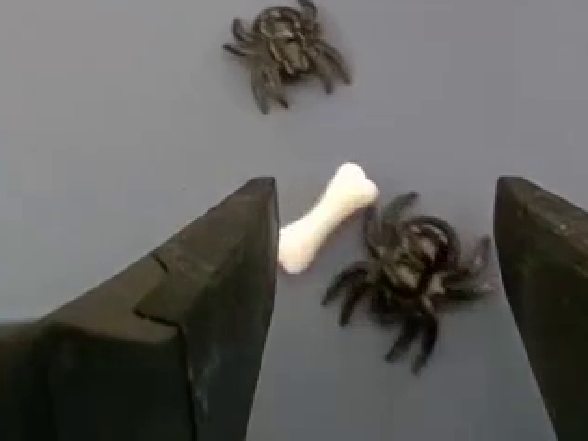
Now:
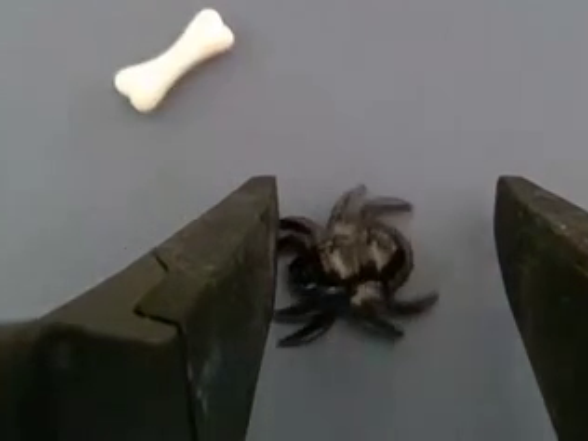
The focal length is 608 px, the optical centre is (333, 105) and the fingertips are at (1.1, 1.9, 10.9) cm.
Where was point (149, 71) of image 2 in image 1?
[297, 231]
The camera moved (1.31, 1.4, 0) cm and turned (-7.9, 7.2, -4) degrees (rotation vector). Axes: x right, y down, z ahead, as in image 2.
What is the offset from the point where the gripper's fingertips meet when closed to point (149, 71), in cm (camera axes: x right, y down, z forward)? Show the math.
Match in image 1: (297, 231)
Lens distortion: small
With the camera's turn undone = (297, 231) rotated by (7.9, -7.2, 4) degrees = (215, 141)
Shift in y = 141 − 71 = 70 px
Pixels from centre = 141 − 105 = 36 px
Depth = (focal length × move down − pixels from centre × move ahead) / shift = (608 × 1.4 − 36 × 0) / 70 = (851.2 − 0) / 70 = 851.2 / 70 = 12.2 cm
Right of the camera = (x − centre x) × depth / focal length = (149 − 333) × 12.2 / 608 = -3.7 cm
Down from the camera = (y − centre y) × depth / focal length = (71 − 105) × 12.2 / 608 = -0.7 cm
Offset = (right, down, depth) − fingertips = (-3.7, -0.7, 12.2) − (1.1, 1.9, 10.9) = (-4.8, -2.6, 1.3) cm
Between the fingers? no
